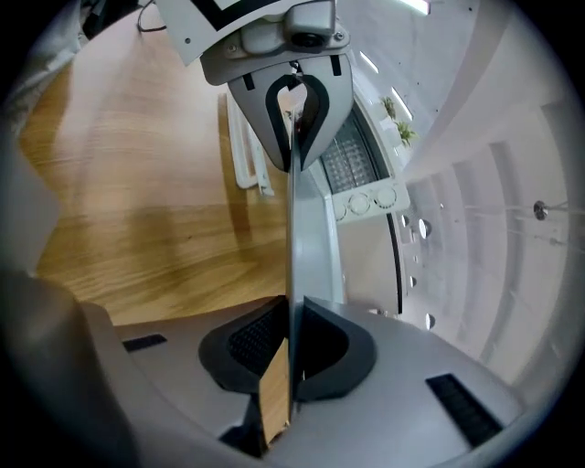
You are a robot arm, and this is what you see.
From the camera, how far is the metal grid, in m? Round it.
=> 0.52 m
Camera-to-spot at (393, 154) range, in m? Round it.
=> 0.26 m
